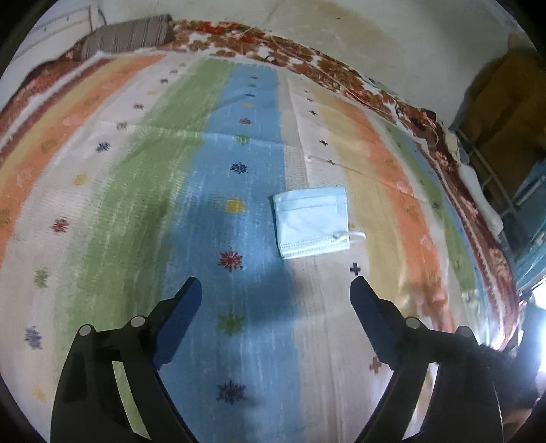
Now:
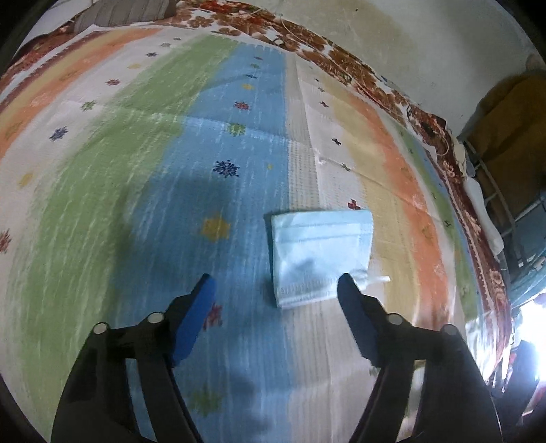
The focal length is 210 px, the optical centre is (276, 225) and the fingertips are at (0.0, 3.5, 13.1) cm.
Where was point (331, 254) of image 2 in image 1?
[317, 218]
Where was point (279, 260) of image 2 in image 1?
[280, 223]
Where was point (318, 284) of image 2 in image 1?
[310, 241]
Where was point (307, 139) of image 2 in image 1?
[298, 143]
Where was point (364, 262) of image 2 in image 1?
[343, 225]
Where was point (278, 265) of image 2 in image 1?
[280, 227]
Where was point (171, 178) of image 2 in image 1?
[200, 175]
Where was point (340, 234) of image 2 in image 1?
[322, 203]
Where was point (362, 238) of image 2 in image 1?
[339, 207]
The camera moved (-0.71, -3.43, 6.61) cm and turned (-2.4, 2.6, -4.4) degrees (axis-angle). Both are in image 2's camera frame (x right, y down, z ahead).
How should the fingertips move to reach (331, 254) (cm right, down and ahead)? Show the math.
Same point in image 1: (317, 218)
Lens distortion: small
Corrected for the turn = (317, 218) rotated by (2.4, -2.6, 4.4) degrees = (308, 212)
Shift in y = 212 - 254 = -42 px
Pixels from centre = 212 - 225 = -13 px
Depth = (focal length * move down - pixels from centre * move ahead) / shift = (210 * (-3.43) - (-13) * 6.61) / (-42) = (-720.3 - (-85.93)) / (-42) = -634.37 / (-42) = 15.1 cm
Right of the camera = (x - centre x) * depth / focal length = (331 - 276) * 15.1 / 210 = 4.0 cm
Down from the camera = (y - centre y) * depth / focal length = (254 - 225) * 15.1 / 210 = 2.1 cm
From the fingertips = (right, down, depth) - fingertips = (4.0, 2.1, 15.1) - (0.0, 3.5, 13.1) = (4.0, -1.4, 2.0) cm
Between the fingers? no
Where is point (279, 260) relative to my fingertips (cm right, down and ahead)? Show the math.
Same point in image 1: (280, 223)
Lens distortion: small
Corrected for the turn = (280, 223) rotated by (2.4, -2.6, 4.4) degrees = (271, 214)
Shift in y = 214 - 260 = -46 px
Pixels from centre = 214 - 225 = -11 px
Depth = (focal length * move down - pixels from centre * move ahead) / shift = (210 * (-3.43) - (-11) * 6.61) / (-46) = (-720.3 - (-72.71)) / (-46) = -647.59 / (-46) = 14.1 cm
Right of the camera = (x - centre x) * depth / focal length = (279 - 276) * 14.1 / 210 = 0.2 cm
Down from the camera = (y - centre y) * depth / focal length = (260 - 225) * 14.1 / 210 = 2.4 cm
From the fingertips = (right, down, depth) - fingertips = (0.2, 2.4, 14.1) - (0.0, 3.5, 13.1) = (0.2, -1.1, 1.0) cm
Between the fingers? maybe
